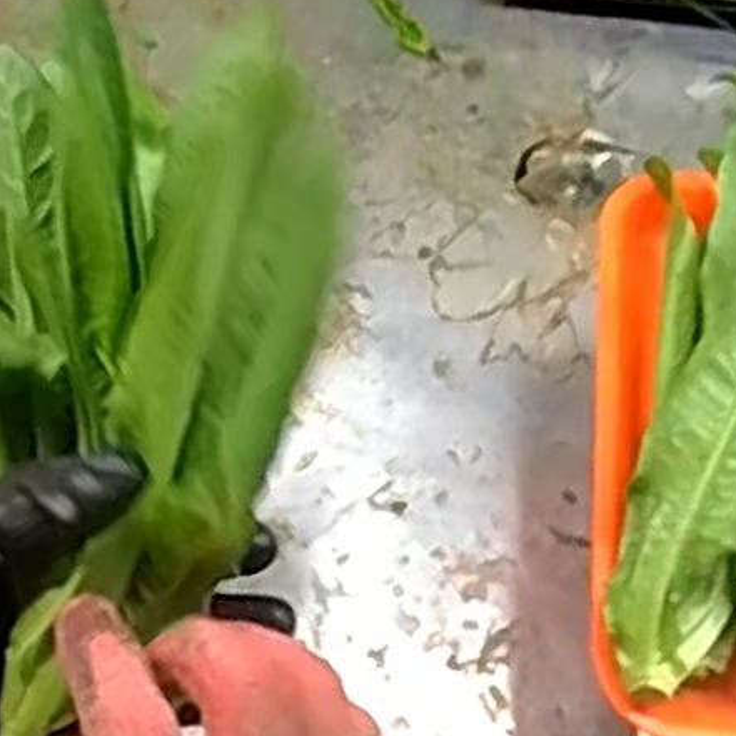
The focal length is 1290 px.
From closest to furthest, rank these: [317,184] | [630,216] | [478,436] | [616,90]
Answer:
[317,184]
[630,216]
[478,436]
[616,90]

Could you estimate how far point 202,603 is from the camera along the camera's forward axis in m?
0.356

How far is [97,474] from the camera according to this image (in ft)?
1.084

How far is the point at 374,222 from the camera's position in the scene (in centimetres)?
66.2

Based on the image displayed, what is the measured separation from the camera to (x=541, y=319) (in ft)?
2.087

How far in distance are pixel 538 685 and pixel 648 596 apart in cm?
14.7

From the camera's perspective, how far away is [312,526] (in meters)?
0.577

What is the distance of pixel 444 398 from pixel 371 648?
0.129 metres

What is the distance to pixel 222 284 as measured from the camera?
0.349 metres

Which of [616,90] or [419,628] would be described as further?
[616,90]

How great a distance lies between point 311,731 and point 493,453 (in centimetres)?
28.4

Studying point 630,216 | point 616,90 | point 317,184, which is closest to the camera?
point 317,184

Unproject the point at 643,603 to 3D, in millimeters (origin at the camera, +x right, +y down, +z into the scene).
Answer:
(86, 74, 406)

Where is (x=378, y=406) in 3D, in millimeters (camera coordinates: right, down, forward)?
(5, 18, 610)

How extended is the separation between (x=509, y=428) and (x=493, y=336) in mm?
50

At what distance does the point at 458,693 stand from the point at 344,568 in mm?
74

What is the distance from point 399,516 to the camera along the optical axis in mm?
581

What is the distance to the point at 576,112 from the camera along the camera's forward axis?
0.705m

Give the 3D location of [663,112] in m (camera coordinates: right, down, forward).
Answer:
(0.157, -0.136, 0.712)

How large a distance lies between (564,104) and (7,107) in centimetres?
40.7

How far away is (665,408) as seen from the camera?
0.425m

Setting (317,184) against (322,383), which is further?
(322,383)

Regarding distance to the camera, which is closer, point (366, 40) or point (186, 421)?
point (186, 421)
